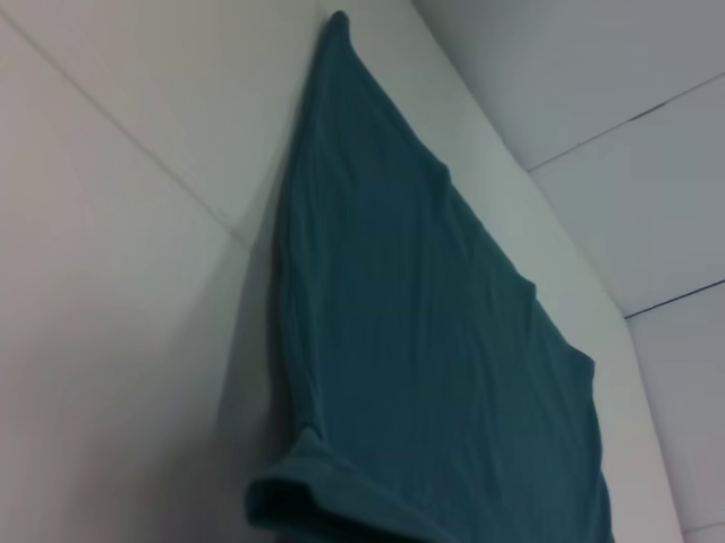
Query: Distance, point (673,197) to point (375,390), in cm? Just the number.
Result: 78.4
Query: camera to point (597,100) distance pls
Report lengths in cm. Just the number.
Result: 92.6
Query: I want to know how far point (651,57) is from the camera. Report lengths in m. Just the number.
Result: 0.881
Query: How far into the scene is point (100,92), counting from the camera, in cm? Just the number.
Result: 32.7
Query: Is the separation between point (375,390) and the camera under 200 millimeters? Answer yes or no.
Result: No
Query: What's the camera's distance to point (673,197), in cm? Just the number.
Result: 103.0
